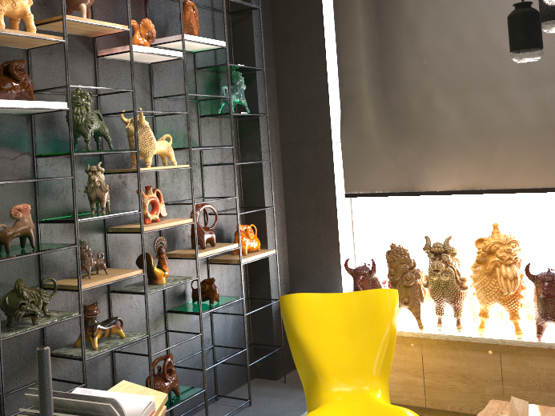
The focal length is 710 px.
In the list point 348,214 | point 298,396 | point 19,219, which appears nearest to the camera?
point 19,219

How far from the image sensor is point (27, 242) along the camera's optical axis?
3.51 metres

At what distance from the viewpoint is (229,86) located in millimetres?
4685

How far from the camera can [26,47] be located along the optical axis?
136 inches

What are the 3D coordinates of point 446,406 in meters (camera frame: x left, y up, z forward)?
(-0.99, -1.16, 4.43)

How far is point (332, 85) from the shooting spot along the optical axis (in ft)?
17.4

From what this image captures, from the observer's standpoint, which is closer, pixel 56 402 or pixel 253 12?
pixel 56 402

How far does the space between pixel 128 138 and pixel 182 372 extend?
1.60 metres

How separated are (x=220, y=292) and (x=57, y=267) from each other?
1573mm

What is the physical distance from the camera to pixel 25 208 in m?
3.30

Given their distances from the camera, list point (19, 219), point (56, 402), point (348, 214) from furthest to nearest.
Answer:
point (348, 214) > point (19, 219) > point (56, 402)

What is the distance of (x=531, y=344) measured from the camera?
412cm

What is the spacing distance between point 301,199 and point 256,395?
1444 millimetres

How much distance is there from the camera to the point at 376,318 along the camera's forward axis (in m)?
3.92

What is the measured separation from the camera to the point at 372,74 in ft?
16.7

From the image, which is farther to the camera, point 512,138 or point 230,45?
point 230,45

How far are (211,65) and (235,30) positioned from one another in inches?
17.0

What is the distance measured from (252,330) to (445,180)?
1.80 metres

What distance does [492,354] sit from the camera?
14.0ft

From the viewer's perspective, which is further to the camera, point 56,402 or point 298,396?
point 298,396

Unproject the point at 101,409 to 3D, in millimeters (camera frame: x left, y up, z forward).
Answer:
(693, -787, 2837)

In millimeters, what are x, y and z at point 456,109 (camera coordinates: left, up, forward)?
(-1196, 667, 4805)

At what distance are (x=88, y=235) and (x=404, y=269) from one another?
1.89m
